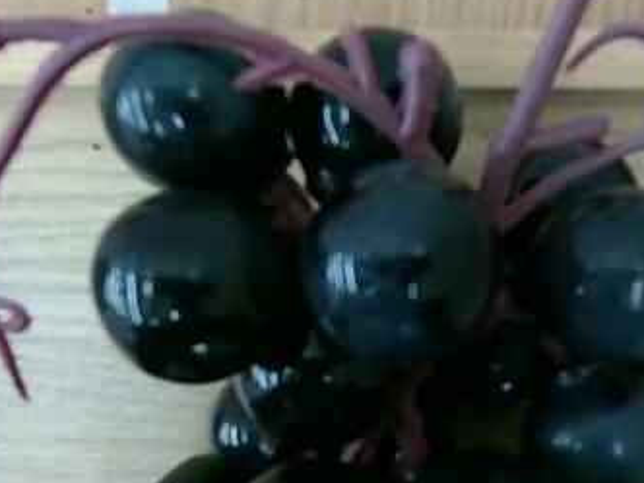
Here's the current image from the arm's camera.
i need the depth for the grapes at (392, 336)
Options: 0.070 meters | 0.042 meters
0.070 meters
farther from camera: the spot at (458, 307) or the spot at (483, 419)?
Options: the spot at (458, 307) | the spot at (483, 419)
the spot at (483, 419)
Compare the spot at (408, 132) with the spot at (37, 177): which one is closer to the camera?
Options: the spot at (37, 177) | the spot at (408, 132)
the spot at (408, 132)
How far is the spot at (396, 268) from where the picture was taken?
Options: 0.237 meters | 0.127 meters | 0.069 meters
0.069 meters
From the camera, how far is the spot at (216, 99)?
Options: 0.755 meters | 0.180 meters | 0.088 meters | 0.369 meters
0.088 meters
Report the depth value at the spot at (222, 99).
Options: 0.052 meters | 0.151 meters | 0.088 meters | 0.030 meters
0.088 meters
